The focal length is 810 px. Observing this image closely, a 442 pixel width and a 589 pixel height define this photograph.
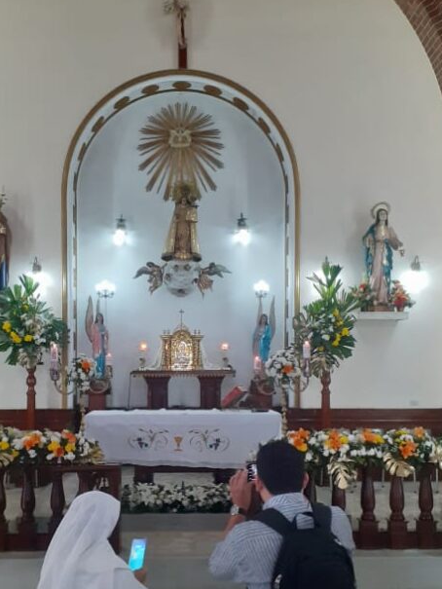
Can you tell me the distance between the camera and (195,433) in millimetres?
9199

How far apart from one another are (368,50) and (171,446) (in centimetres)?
757

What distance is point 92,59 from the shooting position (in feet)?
42.8

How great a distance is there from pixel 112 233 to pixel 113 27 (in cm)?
326

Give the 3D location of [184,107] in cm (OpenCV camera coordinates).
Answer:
(-62, -313, 1378)

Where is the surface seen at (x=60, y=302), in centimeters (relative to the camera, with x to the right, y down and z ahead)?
(-256, 13, 1277)

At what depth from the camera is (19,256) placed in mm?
12781

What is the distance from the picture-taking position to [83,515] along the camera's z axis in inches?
126

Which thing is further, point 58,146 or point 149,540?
point 58,146

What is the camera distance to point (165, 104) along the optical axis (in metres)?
13.8

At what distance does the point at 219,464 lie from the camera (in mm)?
9219

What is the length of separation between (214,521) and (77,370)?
3070mm

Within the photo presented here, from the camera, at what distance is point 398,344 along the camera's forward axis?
506 inches

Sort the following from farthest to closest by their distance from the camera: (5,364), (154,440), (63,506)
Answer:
(5,364), (154,440), (63,506)

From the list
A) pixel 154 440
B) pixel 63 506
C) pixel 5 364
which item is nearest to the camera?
pixel 63 506

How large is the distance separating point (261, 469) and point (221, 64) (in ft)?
36.1

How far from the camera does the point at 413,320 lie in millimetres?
12883

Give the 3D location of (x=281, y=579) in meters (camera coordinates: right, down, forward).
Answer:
(0.21, 0.99, 2.76)

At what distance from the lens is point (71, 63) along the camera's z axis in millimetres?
13037

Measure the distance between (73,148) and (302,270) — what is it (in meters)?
4.15

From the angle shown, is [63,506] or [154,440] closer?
[63,506]

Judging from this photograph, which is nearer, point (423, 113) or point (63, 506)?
point (63, 506)

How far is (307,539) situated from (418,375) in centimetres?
1044
